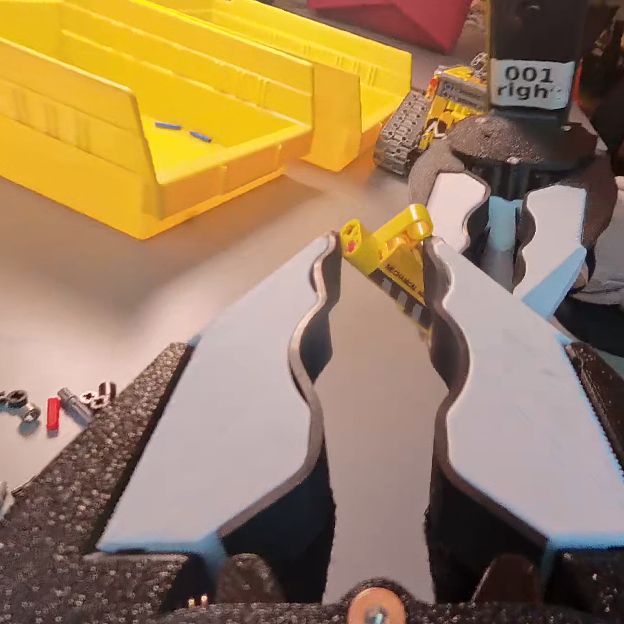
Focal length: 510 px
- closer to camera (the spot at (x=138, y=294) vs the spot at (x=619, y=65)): The spot at (x=138, y=294).
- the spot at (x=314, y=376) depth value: 10.8 cm.
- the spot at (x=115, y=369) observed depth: 27.1 cm.
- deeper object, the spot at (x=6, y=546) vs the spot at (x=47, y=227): The spot at (x=47, y=227).
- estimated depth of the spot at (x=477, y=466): 7.1 cm.
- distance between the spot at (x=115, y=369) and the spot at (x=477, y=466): 23.2 cm.
